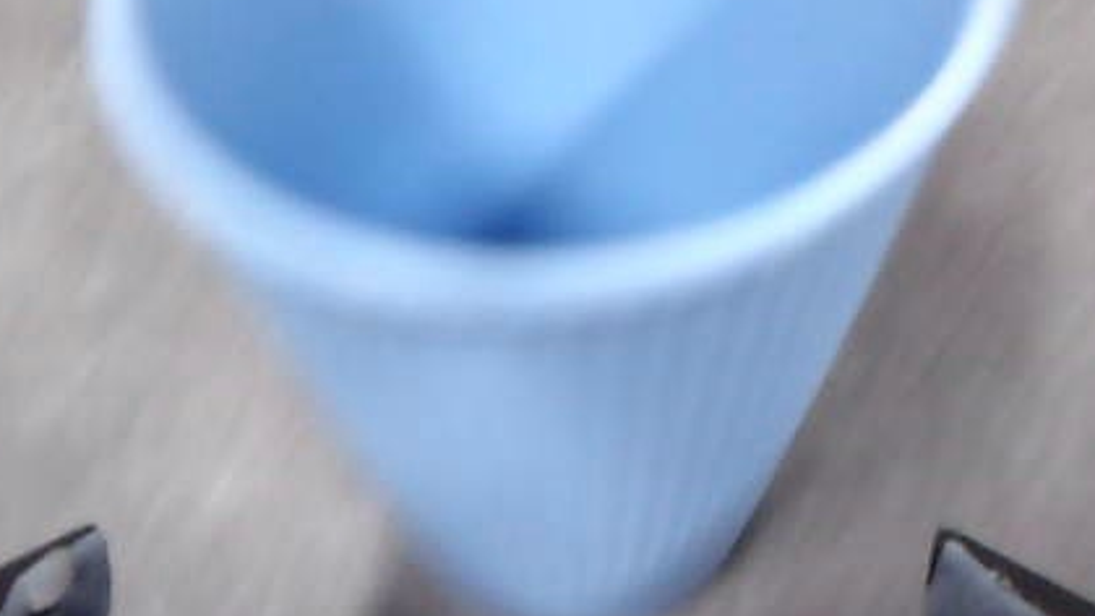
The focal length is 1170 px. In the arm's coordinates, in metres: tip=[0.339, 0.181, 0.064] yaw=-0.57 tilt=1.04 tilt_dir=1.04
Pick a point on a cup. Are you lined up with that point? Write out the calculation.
Cup: at (546, 40)
Where the gripper would land if lowered vertically: (522, 557)
Gap right in the image: about 0.003 m
Gap up in the image: about 0.068 m
Image right, in the arm's axes = (cos(yaw), sin(yaw)) = (cos(-0.57), sin(-0.57)) = (0.842, -0.540)
Image up, in the arm's axes = (-sin(yaw), cos(yaw)) = (0.540, 0.842)
Move = gap right * image right + gap up * image up = 0.003 * (0.842, -0.540) + 0.068 * (0.540, 0.842) = (0.039, 0.056) m
Goal = tip + move = (0.339, 0.181) + (0.039, 0.056) = (0.378, 0.237) m
Distance to move = sqrt(0.039^2 + 0.056^2) = 0.068 m
Lined up (within 0.02 m)? 0.068 >= 0.02, so no
